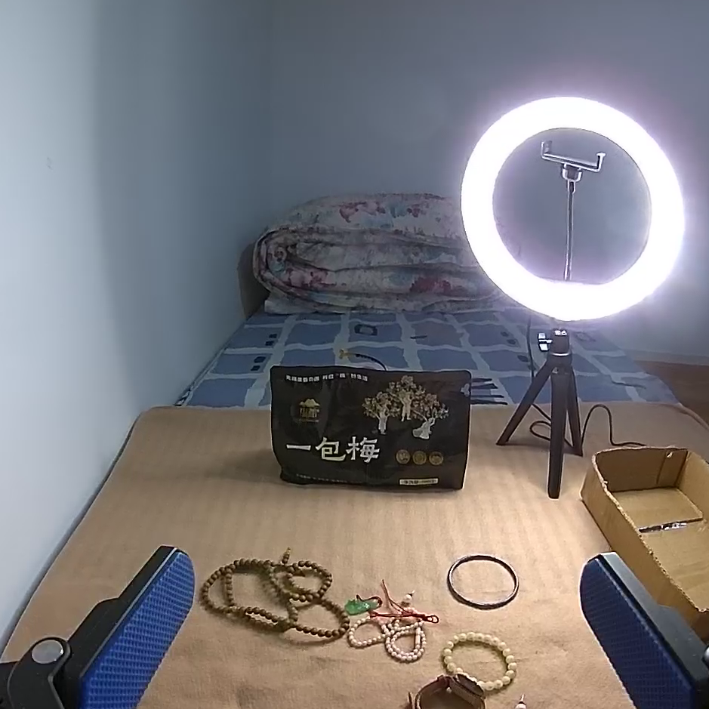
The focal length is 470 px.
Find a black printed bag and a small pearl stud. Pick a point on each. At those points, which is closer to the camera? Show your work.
Black printed bag: pixel (370, 428), depth ≈ 55.5 cm
Small pearl stud: pixel (521, 708), depth ≈ 30.9 cm
Comparison: 30.9 < 55.5
Answer: small pearl stud
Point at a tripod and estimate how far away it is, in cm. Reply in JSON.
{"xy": [570, 209], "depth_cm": 46.4}
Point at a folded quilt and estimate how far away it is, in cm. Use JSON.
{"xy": [372, 254], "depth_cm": 122.2}
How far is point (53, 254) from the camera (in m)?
0.43
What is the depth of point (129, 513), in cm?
50.6
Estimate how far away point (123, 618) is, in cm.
7.7
